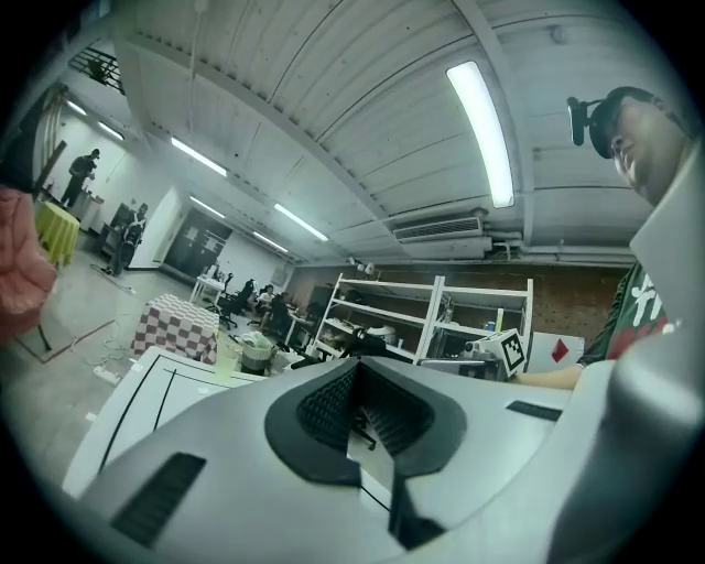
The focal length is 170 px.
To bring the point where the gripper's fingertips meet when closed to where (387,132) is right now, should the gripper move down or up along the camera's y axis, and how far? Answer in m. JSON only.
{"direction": "up", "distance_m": 1.504}

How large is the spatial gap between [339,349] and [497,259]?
289.0 cm

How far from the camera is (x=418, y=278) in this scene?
9.468ft

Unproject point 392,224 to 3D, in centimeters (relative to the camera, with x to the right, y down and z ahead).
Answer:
(64.9, -92.4, 269.7)

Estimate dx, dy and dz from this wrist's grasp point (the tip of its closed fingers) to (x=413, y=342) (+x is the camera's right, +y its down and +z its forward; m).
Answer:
(0.899, 0.916, 2.264)

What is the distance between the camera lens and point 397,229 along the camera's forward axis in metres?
2.759

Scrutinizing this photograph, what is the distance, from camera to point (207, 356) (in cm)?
100.2

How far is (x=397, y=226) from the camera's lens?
2749 mm

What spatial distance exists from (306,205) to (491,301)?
338.1 cm

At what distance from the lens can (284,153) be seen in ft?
6.348

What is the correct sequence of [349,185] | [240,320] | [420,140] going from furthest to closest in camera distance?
[240,320] → [349,185] → [420,140]

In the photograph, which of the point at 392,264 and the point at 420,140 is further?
the point at 392,264

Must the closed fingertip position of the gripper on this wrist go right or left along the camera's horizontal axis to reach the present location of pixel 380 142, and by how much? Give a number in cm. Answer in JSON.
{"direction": "right", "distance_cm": 26.9}

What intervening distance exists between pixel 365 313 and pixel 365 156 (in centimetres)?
265.4

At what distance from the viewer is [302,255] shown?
560.4 centimetres

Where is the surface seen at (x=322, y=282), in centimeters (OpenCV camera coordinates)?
(-97.7, 11.6, 501.7)

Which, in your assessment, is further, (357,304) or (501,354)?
(357,304)

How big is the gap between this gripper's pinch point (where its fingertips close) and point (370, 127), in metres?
1.980

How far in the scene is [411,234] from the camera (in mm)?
2399

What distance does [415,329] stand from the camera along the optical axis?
242.4 cm

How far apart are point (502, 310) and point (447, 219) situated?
4.687 feet

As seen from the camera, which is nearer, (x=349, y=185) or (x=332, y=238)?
(x=349, y=185)

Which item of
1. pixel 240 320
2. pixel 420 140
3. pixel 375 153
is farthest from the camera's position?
pixel 240 320

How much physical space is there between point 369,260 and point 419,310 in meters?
1.910

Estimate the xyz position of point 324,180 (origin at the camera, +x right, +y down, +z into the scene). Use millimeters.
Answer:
(-448, -1485, 2269)

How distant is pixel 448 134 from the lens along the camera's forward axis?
1.104 m

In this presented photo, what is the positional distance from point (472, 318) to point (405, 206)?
1.820 metres
